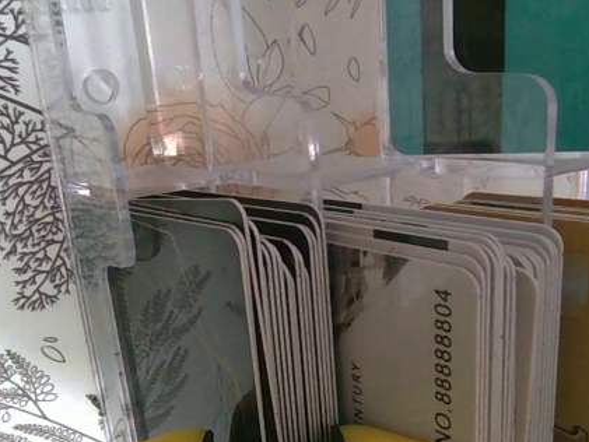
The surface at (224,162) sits 13 centimeters from the camera.
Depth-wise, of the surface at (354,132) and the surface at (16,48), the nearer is the surface at (16,48).
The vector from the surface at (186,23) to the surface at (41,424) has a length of 10 centimeters.
